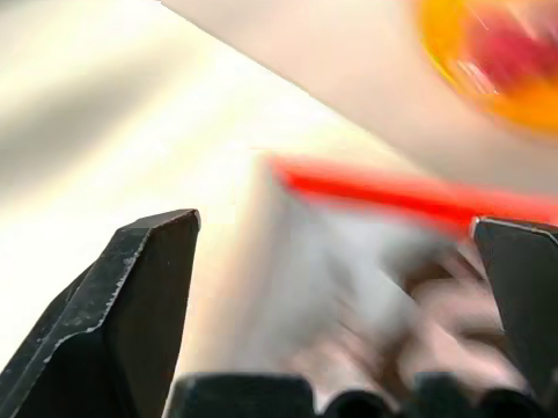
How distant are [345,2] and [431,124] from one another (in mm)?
133

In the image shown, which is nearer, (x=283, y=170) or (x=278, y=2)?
(x=283, y=170)

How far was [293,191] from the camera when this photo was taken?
20.3 cm

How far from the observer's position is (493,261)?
94mm

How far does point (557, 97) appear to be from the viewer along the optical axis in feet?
0.88

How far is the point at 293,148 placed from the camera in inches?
11.60

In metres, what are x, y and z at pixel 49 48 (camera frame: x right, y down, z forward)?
(-0.180, -0.127, 0.368)

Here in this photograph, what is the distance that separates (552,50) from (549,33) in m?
0.01

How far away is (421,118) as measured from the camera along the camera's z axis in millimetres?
295

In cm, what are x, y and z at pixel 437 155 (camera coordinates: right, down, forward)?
(9.9, -3.3, 28.0)

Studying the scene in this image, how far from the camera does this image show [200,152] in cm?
30.2

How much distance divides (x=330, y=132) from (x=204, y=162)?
8.4cm

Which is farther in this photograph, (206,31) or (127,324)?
(206,31)

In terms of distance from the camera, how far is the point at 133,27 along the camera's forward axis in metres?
0.37

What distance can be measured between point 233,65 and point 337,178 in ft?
0.59

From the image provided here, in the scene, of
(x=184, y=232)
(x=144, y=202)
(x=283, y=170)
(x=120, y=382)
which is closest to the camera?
(x=120, y=382)

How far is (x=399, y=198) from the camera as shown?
0.620 feet

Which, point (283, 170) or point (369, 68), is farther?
point (369, 68)

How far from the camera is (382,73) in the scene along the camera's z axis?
318 mm

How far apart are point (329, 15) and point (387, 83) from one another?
0.268 ft

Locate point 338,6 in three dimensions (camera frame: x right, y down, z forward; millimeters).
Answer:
(47, -159, 354)

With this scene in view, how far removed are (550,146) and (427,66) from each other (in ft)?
0.32

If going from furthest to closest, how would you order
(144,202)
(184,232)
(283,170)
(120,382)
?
(144,202) > (283,170) > (184,232) > (120,382)
